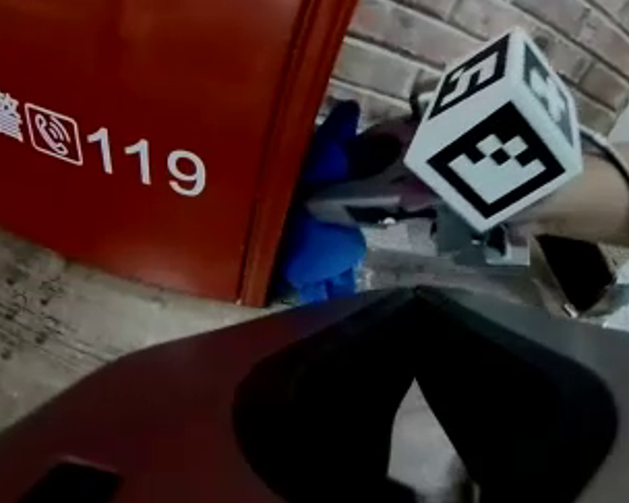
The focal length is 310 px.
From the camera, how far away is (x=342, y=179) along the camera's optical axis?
221 mm

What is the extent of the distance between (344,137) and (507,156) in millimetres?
130

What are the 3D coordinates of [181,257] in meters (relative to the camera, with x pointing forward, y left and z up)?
(0.278, 0.112, -0.009)

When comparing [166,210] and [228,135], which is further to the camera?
[166,210]

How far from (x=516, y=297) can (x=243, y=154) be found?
17.55 inches

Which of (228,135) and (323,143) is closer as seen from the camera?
(228,135)

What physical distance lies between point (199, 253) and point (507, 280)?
1.424ft

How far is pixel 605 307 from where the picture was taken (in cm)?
40.9

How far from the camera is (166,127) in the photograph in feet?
0.584

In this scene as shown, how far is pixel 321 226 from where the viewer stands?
0.863 ft

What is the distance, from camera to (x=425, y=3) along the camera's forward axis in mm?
261

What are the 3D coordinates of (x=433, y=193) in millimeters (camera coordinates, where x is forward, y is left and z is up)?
(160, -63, 29)

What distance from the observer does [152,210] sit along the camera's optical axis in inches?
9.25

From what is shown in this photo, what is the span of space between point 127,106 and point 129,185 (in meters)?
0.063

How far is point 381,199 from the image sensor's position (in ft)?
0.605

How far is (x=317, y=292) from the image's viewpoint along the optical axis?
1.025ft

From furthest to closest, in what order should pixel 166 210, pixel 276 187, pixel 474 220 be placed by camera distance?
pixel 166 210 > pixel 276 187 > pixel 474 220

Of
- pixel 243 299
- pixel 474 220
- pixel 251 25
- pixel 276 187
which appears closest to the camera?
pixel 251 25

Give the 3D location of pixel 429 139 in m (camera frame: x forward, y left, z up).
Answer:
(0.123, -0.048, 0.047)

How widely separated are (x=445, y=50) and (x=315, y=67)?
0.897ft

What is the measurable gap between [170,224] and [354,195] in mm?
143

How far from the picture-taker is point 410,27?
0.288 meters
